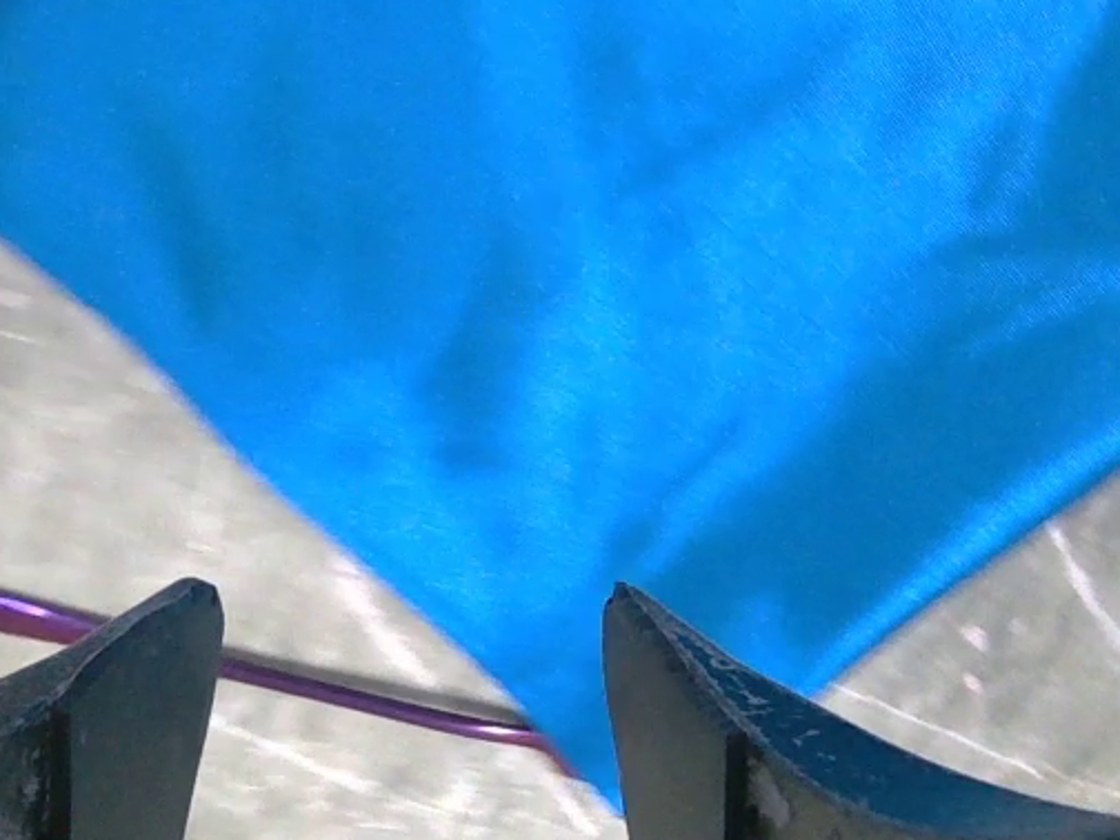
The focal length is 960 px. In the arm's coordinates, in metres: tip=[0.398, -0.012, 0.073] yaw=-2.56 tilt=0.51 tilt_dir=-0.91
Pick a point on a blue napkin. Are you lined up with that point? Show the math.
Blue napkin: pixel (681, 270)
Where the gripper would land: (432, 458)
Error right in the image ≈ 0.049 m
Error up in the image ≈ 0.042 m
Image right, in the arm's axes = (cos(yaw), sin(yaw)) = (cos(-2.56), sin(-2.56)) = (-0.836, -0.549)
Image up, in the arm's axes = (-sin(yaw), cos(yaw)) = (0.549, -0.836)
Move = error right * image right + error up * image up = 0.049 * (-0.836, -0.549) + 0.042 * (0.549, -0.836) = (-0.018, -0.062) m
New position = tip + move = (0.398, -0.012) + (-0.018, -0.062) = (0.380, -0.074) m
Distance to move = sqrt((-0.018)^2 + (-0.062)^2) = 0.065 m
Lined up (within 0.02 m)? 0.065 >= 0.02, so no
